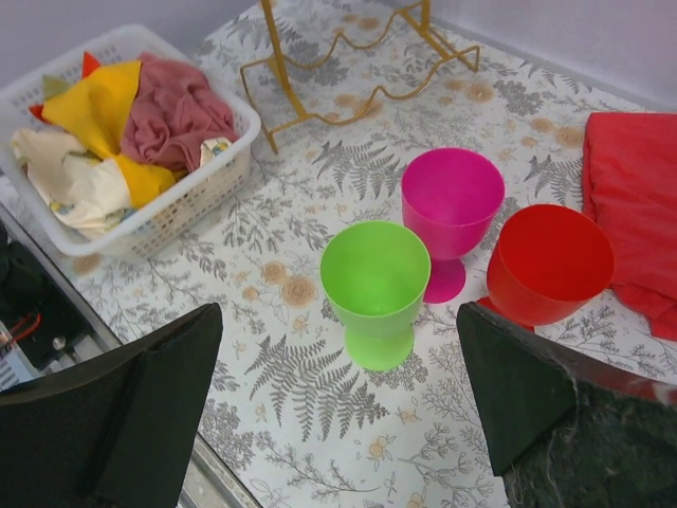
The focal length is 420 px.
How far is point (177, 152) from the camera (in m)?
0.472
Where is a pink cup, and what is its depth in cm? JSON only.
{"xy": [452, 185], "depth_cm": 38.9}
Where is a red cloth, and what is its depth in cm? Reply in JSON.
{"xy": [630, 147], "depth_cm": 51.7}
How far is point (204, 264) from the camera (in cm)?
52.3
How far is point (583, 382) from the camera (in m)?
0.075
